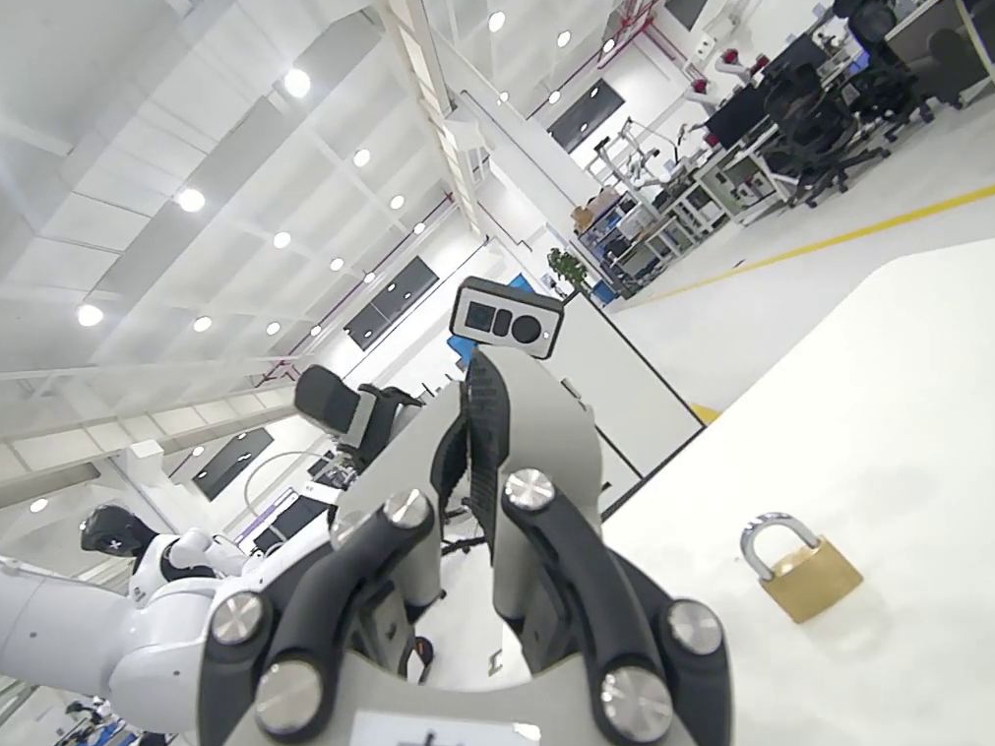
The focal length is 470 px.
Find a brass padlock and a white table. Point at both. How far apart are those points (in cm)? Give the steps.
Brass padlock: at (803, 576), depth: about 25.0 cm
White table: at (893, 356), depth: about 36.5 cm
Offset across the image: about 20.8 cm
Depth offset = 36.5 - 25.0 = 11.5 cm
Total distance = sqrt(offset across the image^2 + depth offset^2) = sqrt(20.8^2 + 11.5^2) = 23.8 cm
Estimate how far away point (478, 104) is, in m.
5.059
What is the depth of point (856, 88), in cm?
355.7
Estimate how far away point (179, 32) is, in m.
2.786
